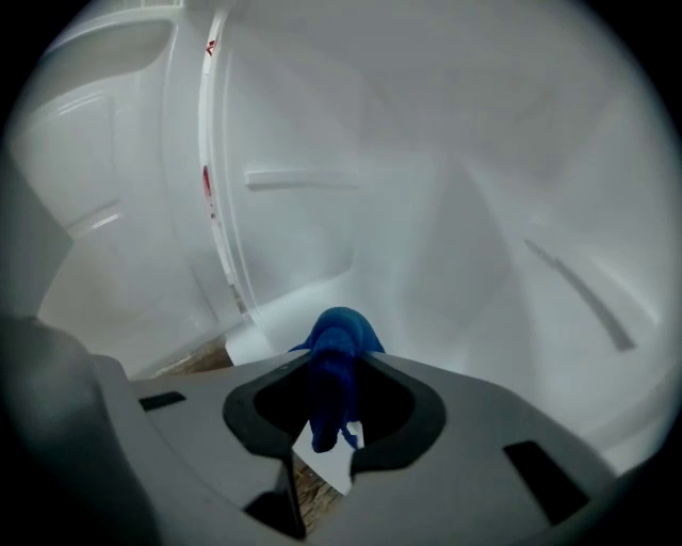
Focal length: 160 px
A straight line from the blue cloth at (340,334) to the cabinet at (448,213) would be 14.6 cm long.
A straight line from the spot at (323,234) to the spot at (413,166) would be 12.2 cm long.
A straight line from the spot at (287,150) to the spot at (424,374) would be 18.4 cm long.
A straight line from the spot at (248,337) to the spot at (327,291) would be 11.5 cm long.
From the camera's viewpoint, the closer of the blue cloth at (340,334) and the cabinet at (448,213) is the blue cloth.
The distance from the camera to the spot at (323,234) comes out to 18.5 cm.
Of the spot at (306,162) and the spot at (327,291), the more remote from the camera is the spot at (327,291).
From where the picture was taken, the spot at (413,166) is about 13.7 cm away.
